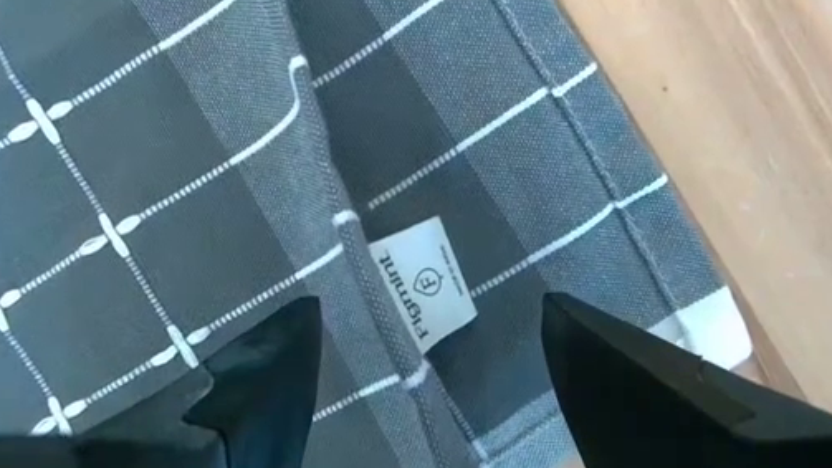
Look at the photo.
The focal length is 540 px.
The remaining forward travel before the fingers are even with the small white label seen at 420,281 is 1.6cm.
